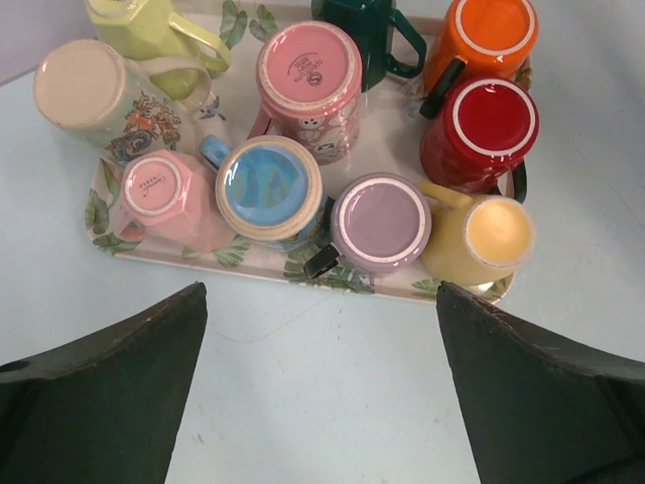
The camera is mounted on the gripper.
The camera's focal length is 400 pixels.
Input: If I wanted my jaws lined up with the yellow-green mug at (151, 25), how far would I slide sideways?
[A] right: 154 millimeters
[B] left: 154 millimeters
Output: B
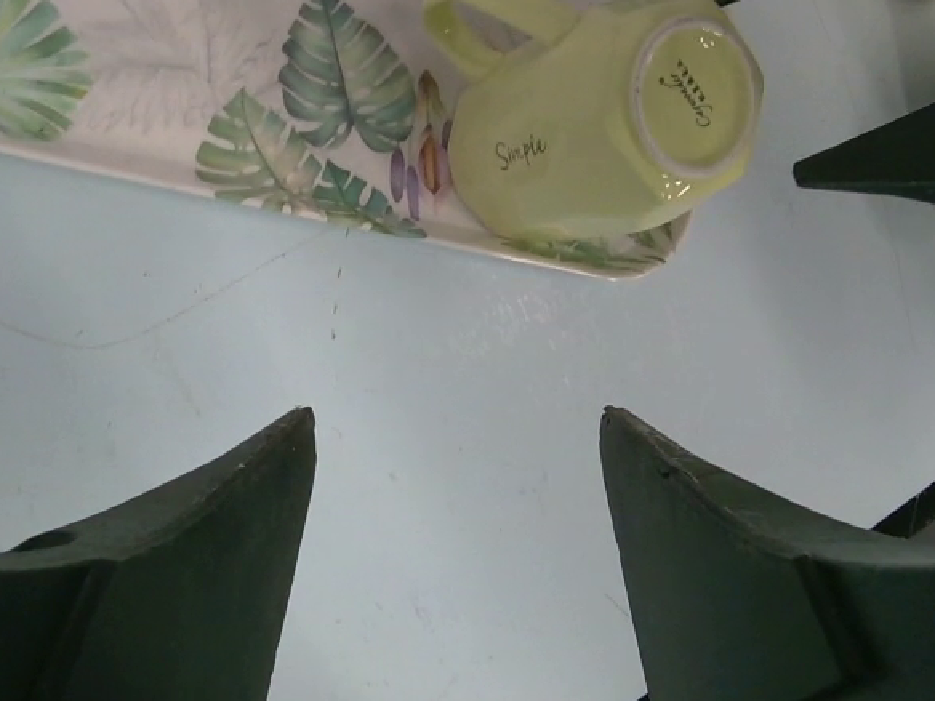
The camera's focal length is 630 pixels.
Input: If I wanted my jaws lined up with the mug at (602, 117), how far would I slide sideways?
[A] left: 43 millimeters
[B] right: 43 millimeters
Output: B
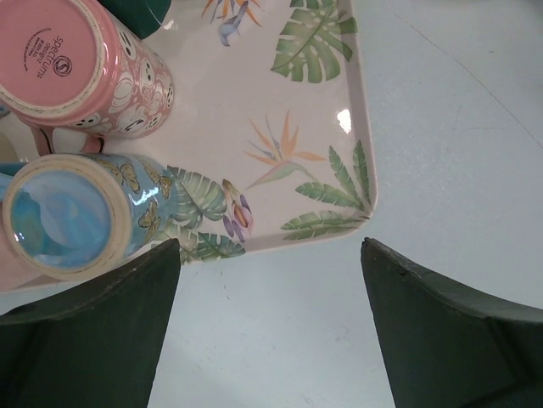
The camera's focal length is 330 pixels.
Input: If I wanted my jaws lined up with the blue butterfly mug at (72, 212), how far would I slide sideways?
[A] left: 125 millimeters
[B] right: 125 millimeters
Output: A
